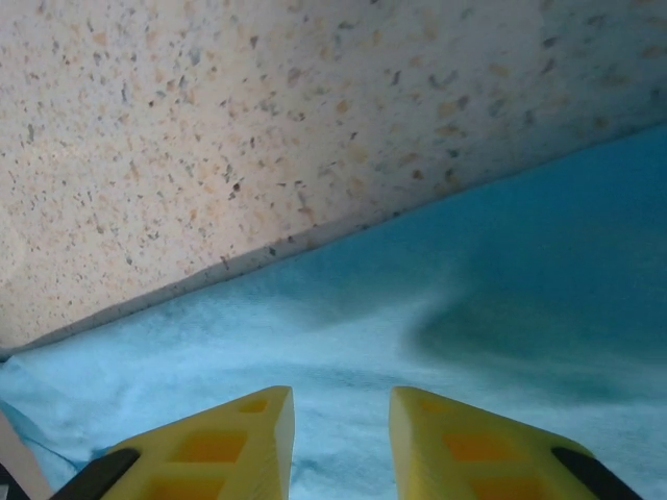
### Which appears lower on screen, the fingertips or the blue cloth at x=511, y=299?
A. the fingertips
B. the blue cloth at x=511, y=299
A

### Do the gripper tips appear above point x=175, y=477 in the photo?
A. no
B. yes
B

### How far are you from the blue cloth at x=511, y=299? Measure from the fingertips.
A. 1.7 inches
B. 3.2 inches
A

